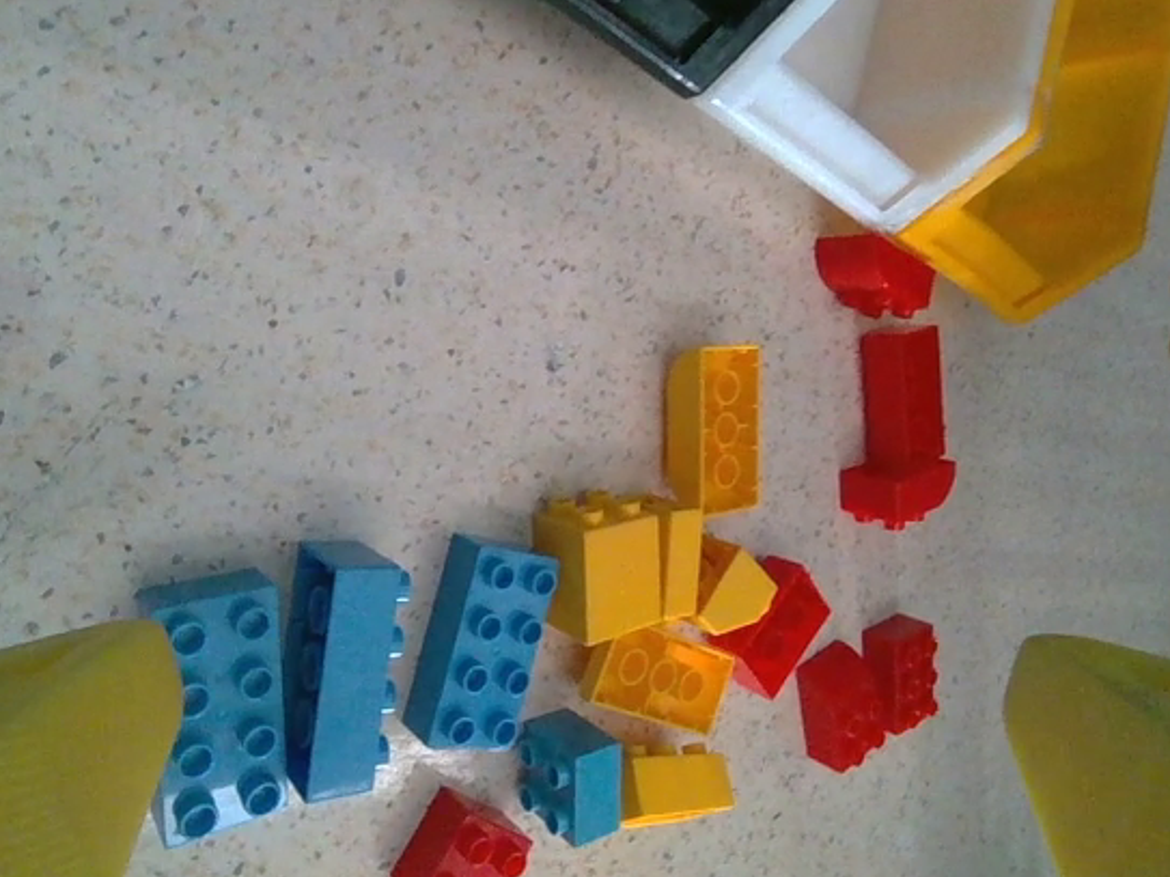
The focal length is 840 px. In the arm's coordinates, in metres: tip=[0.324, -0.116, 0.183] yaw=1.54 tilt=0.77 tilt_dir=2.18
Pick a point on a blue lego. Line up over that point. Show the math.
Blue lego: at (569, 759)
Going straight down, the gripper lands at: (206, 465)
Offset right in the image ≈ 0.103 m
Offset up in the image ≈ -0.104 m
Image right, in the arm's axes = (cos(yaw), sin(yaw)) = (cos(1.54), sin(1.54)) = (0.031, 1.000)
Image up, in the arm's axes = (-sin(yaw), cos(yaw)) = (-1.000, 0.031)
Move = offset right × image right + offset up × image up = 0.103 × (0.031, 1.000) + (-0.104) × (-1.000, 0.031) = (0.107, 0.100) m
New position = tip + move = (0.324, -0.116) + (0.107, 0.100) = (0.431, -0.016) m
Length of the move = √(0.107² + 0.100²) = 0.146 m
Lined up already (within 0.02 m)? 0.146 ≥ 0.02, so no
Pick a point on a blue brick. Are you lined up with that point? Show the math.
Blue brick: at (494, 597)
Going straight down, the gripper lands at: (206, 465)
Offset right in the image ≈ 0.080 m
Offset up in the image ≈ -0.048 m
Image right, in the arm's axes = (cos(yaw), sin(yaw)) = (cos(1.54), sin(1.54)) = (0.031, 1.000)
Image up, in the arm's axes = (-sin(yaw), cos(yaw)) = (-1.000, 0.031)
Move = offset right × image right + offset up × image up = 0.080 × (0.031, 1.000) + (-0.048) × (-1.000, 0.031) = (0.050, 0.079) m
New position = tip + move = (0.324, -0.116) + (0.050, 0.079) = (0.374, -0.037) m
Length of the move = √(0.050² + 0.079²) = 0.093 m
Lined up (within 0.02 m)? 0.093 ≥ 0.02, so no
